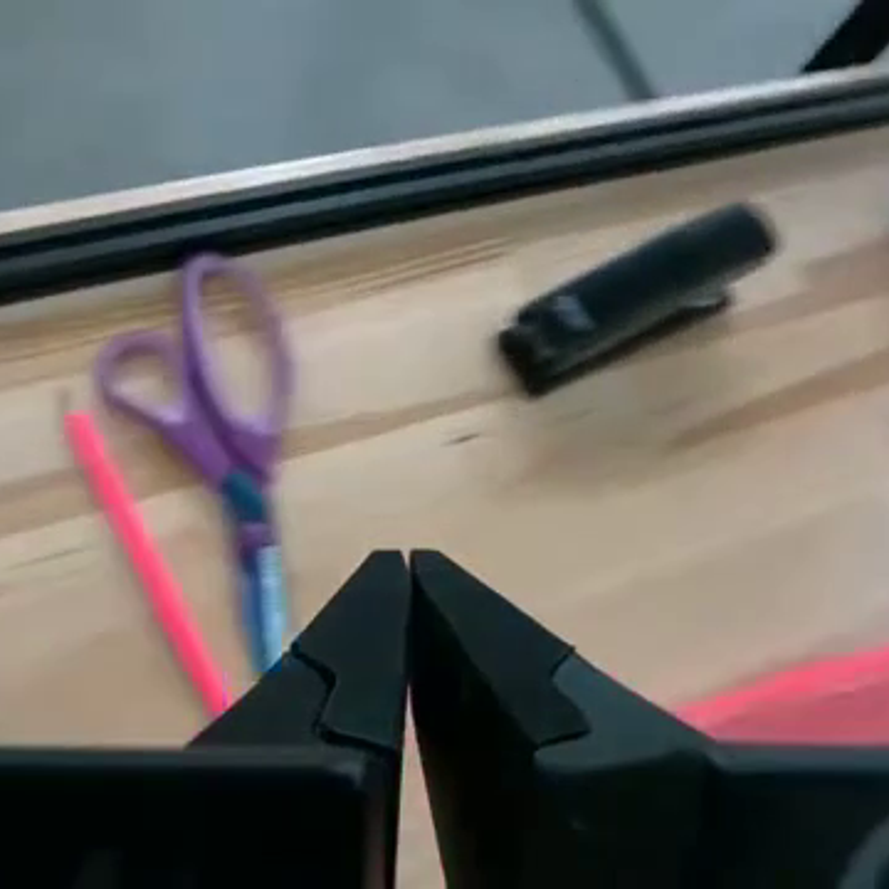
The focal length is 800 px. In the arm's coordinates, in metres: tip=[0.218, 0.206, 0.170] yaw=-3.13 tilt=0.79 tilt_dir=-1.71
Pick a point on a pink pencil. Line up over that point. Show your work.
Pink pencil: at (85, 440)
Where the gripper would land: (296, 728)
Offset right in the picture ≈ -0.086 m
Offset up in the picture ≈ 0.105 m
Picture right, in the arm's axes = (cos(yaw), sin(yaw)) = (cos(-3.13), sin(-3.13)) = (-1.000, -0.012)
Picture up, in the arm's axes = (-sin(yaw), cos(yaw)) = (0.012, -1.000)
Move = offset right · picture right + offset up · picture up = -0.086 · (-1.000, -0.012) + 0.105 · (0.012, -1.000) = (0.087, -0.104) m
Goal = tip + move = (0.218, 0.206) + (0.087, -0.104) = (0.305, 0.102) m
Distance to move = √(0.087² + (-0.104)²) = 0.136 m
Lined up already (within 0.02 m)? 0.136 ≥ 0.02, so no
